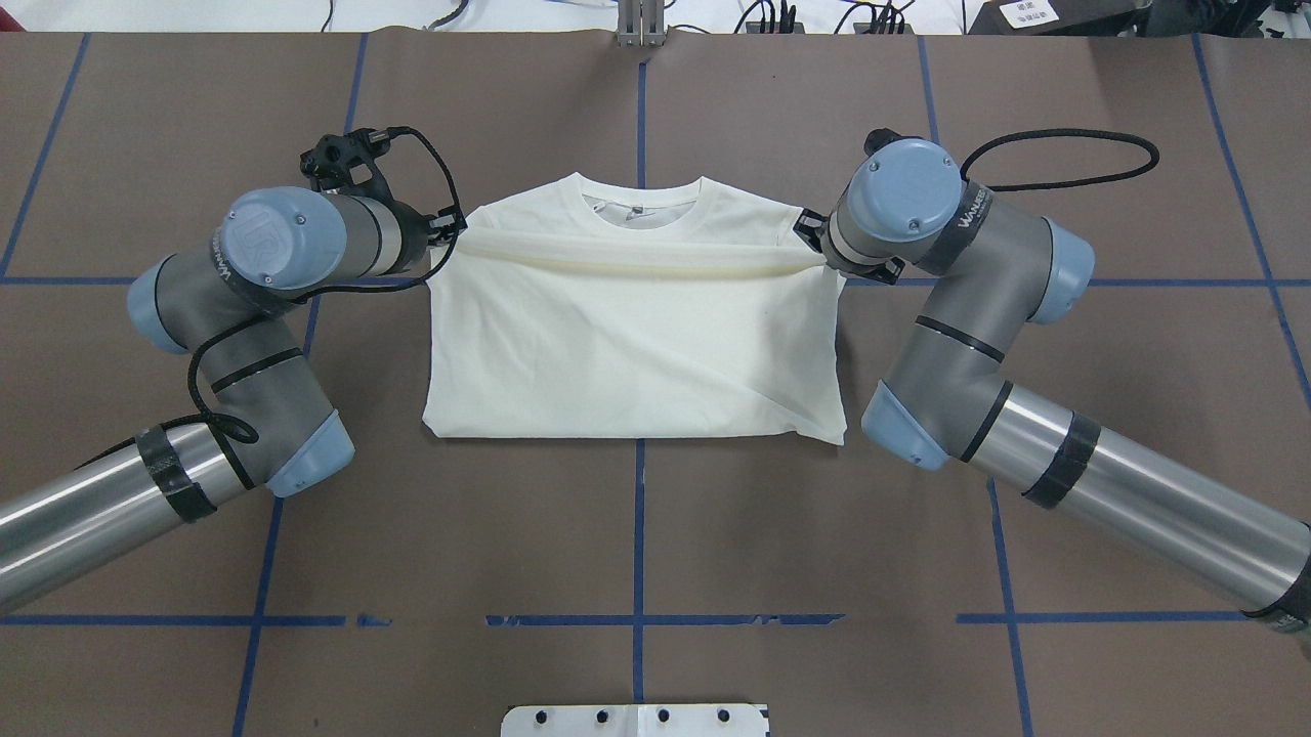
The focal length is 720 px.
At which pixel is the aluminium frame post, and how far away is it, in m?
(640, 23), 0.992 m
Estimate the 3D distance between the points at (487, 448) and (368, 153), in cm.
33.9
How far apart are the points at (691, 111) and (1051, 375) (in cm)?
57.6
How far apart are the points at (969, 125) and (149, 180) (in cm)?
110.1
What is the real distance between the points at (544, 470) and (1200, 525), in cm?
59.9
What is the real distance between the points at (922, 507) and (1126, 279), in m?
0.414
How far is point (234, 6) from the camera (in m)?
1.197
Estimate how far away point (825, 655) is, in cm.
75.0
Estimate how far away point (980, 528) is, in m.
0.794
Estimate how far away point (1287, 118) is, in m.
1.002
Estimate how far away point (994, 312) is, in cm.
55.2
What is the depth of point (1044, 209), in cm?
94.1
